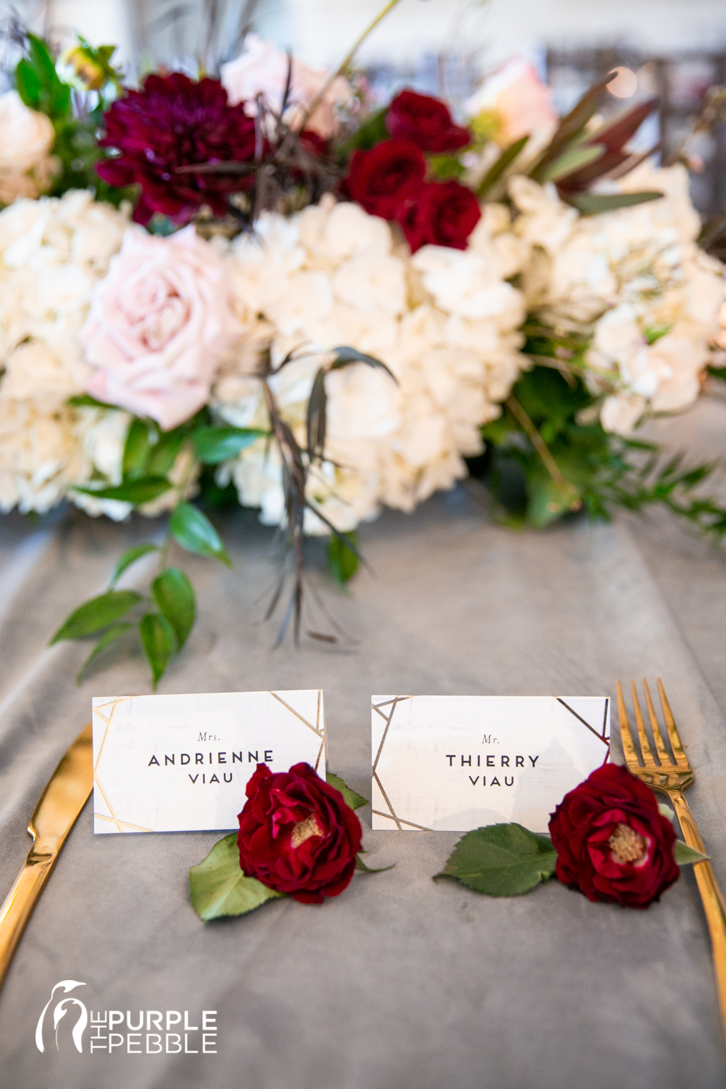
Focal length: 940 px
Between the blush pink rose seen at column 159, row 327 and the red rose lying on table seen at column 297, row 834, the distance is 258 mm.
The real-world distance between the white hydrangea seen at column 390, row 324 and the white place card seen at column 482, row 757 is approximately 248 mm.
From the camera's viewpoint, the closer of the blush pink rose seen at column 159, row 327 and the white place card seen at column 482, row 757 is the white place card.
